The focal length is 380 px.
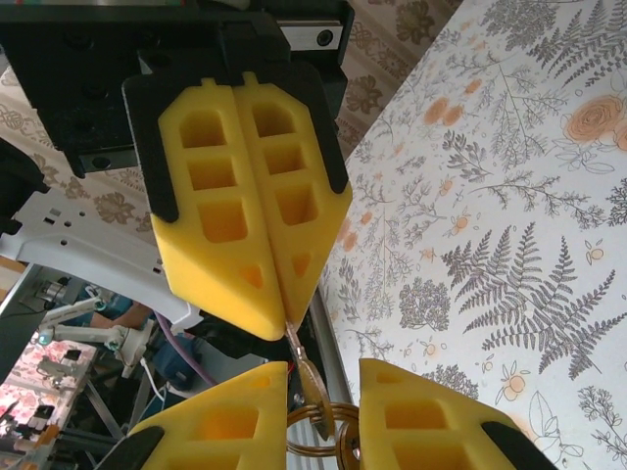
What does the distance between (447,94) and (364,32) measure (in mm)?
236

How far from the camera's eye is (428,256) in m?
0.380

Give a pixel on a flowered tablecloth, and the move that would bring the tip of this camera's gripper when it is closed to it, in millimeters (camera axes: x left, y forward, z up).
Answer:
[509, 245], offset (-154, 212, 27)

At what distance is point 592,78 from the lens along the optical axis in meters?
0.310

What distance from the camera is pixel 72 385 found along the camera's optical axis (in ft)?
10.549

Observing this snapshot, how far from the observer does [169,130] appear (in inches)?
3.53

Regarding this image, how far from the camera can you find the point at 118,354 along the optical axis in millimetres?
1294

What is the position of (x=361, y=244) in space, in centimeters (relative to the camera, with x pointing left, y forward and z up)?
(-5.9, 49.5, -1.2)

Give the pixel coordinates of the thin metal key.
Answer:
(309, 387)

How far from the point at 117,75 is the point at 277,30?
1.83 inches

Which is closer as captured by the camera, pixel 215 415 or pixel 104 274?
pixel 215 415

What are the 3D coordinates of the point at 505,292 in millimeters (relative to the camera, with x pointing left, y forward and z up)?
(-144, 290, -44)

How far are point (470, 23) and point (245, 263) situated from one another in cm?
56.5

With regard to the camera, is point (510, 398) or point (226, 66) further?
point (510, 398)

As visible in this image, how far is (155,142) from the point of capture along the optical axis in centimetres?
8.8

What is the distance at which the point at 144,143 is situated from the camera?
0.087 meters

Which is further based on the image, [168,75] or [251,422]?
[168,75]

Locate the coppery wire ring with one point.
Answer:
(315,429)

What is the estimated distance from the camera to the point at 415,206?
0.434 m

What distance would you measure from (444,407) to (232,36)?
0.101 m
